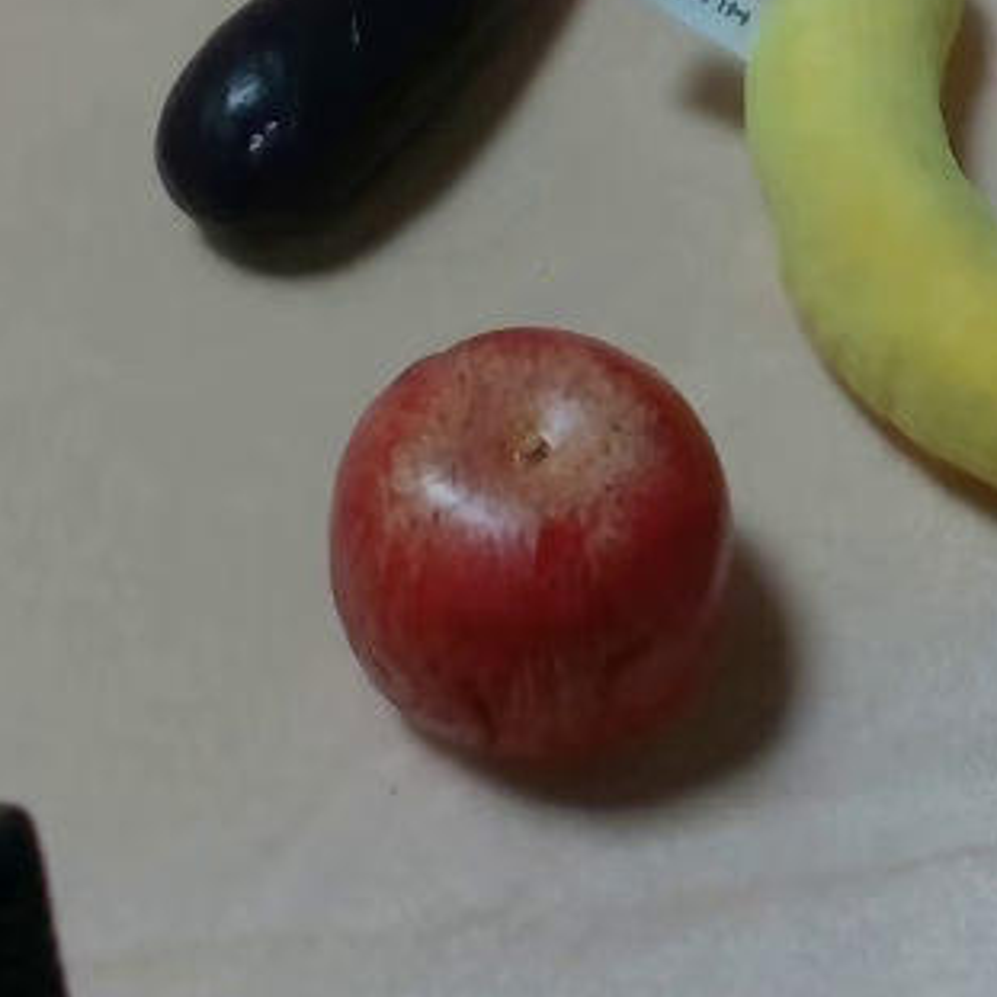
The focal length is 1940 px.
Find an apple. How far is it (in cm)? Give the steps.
Position in the image: (527, 492)
Edges: (530, 328), (530, 761)
Span in pixels = 761 − 328 = 433 px
Real span ≈ 7.8 cm
Distance from the camera = focal length × real span / span in pixels = 1940 × 7.8 / 433 = 34.9 cm
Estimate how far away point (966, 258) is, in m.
0.390
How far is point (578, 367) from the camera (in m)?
0.346
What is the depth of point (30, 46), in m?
0.466
